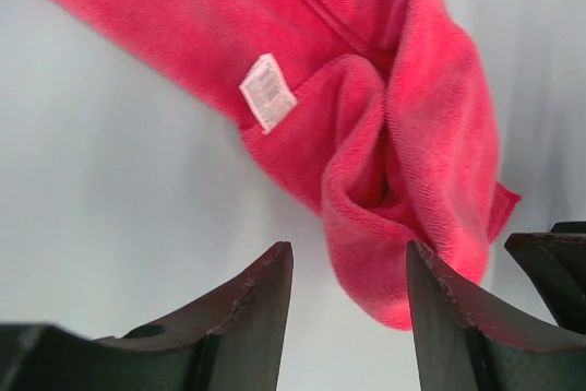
[request] How far are the tips of the gripper jaws from the red-pink towel at pixel <384, 146>?
[reply] approx. 69 mm
